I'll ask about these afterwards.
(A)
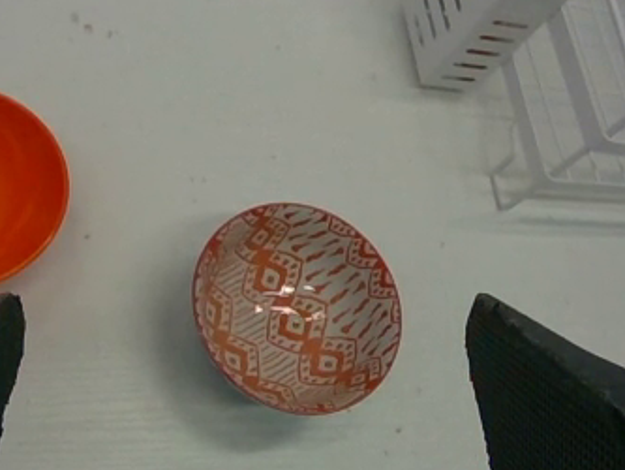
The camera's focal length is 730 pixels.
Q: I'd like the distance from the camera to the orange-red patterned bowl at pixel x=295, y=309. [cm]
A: 43 cm
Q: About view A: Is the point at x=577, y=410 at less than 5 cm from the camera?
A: nope
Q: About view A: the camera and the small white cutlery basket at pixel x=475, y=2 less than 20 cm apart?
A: nope
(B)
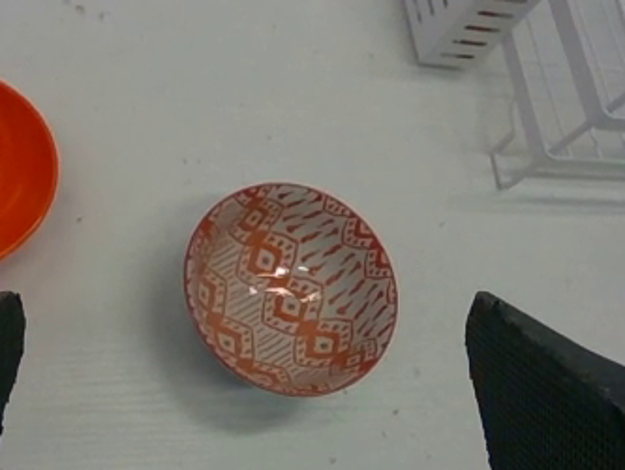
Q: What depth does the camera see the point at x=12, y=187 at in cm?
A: 37 cm
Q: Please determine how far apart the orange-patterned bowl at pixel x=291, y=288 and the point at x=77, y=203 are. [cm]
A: 13 cm
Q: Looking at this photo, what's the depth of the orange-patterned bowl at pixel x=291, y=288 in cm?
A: 43 cm
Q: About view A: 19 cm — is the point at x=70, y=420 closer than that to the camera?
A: nope
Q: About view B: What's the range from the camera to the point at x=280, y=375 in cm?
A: 40 cm
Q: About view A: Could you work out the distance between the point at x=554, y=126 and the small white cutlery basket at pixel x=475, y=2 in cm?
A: 15 cm
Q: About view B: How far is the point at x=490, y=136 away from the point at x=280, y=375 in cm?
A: 26 cm
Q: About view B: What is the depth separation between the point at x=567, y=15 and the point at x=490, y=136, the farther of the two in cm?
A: 8 cm
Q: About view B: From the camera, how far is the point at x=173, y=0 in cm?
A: 49 cm
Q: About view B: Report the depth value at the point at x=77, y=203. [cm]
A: 41 cm
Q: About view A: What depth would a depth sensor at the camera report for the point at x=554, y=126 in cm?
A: 59 cm
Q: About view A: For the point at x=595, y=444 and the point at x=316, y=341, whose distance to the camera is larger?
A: the point at x=316, y=341
